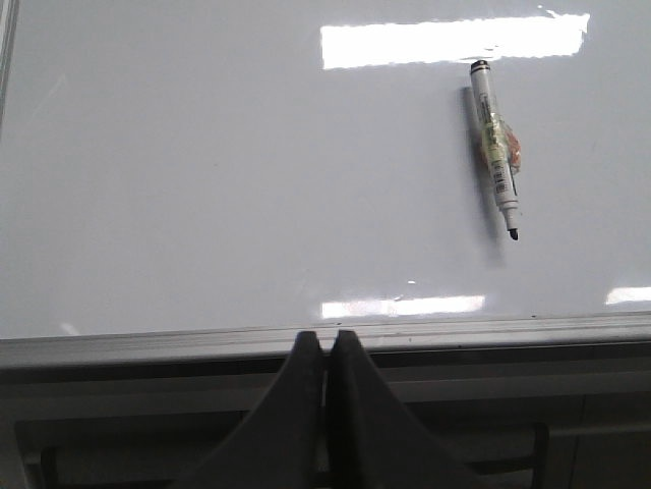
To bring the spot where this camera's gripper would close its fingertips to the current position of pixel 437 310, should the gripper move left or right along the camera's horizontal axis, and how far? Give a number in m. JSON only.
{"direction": "right", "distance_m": 0.078}

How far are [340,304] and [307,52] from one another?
0.196 meters

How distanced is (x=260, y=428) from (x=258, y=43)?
36.4 centimetres

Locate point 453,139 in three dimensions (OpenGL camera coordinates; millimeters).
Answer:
(96, 65, -382)

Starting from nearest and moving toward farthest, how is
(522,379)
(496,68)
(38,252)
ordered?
(38,252) → (522,379) → (496,68)

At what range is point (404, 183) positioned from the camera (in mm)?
371

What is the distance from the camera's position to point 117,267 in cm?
34.5

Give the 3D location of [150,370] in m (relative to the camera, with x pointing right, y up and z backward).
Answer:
(-0.117, -0.097, -0.335)

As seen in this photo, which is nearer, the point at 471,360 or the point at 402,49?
the point at 471,360

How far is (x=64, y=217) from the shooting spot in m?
0.350

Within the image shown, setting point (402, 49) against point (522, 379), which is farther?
point (402, 49)

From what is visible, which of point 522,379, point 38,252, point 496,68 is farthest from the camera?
point 496,68

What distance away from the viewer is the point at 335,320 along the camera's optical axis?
345mm

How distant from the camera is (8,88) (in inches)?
14.64

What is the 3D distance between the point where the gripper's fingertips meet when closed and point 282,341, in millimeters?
229

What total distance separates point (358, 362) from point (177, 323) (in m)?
0.268

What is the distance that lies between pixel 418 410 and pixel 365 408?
0.343 metres

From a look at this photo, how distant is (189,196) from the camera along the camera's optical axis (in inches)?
14.15

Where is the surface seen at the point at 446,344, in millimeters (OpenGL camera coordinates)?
(81, -82, -342)

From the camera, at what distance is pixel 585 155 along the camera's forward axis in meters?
0.384

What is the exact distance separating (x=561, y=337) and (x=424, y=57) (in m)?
0.231

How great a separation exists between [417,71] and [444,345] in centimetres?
20.9

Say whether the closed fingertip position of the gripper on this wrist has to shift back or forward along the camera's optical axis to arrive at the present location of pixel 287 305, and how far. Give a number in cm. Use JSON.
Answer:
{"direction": "forward", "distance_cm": 22.9}

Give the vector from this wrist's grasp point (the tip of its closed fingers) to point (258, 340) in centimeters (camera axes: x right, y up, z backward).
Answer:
(-4.5, -4.5, -22.1)

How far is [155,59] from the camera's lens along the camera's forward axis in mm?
384

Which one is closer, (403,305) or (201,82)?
(403,305)

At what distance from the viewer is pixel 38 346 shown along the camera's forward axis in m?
0.328
